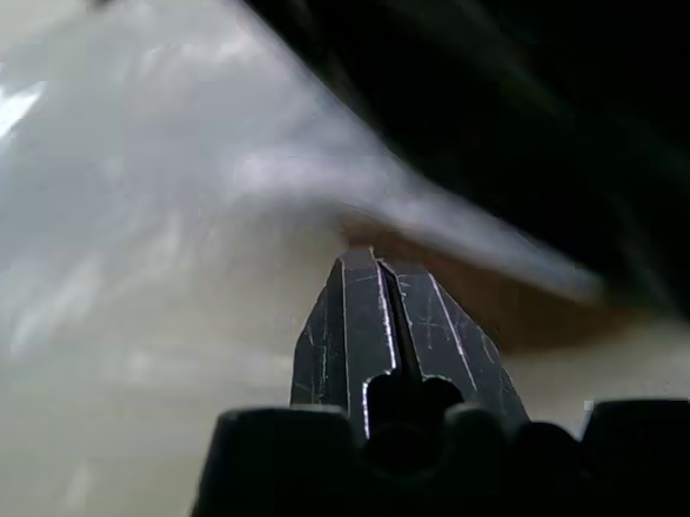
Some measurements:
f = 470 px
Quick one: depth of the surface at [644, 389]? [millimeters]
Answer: It's roughly 144 millimeters from the lens.
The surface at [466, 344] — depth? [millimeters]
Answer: The depth is 70 millimeters.
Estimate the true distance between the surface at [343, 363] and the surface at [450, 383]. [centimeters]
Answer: Roughly 1.5 centimeters.
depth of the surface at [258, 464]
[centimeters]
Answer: Maybe 5.4 centimeters.
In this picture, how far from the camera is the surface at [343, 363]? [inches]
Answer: Approximately 2.6 inches.
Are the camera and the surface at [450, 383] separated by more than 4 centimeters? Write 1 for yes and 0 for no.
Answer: 1
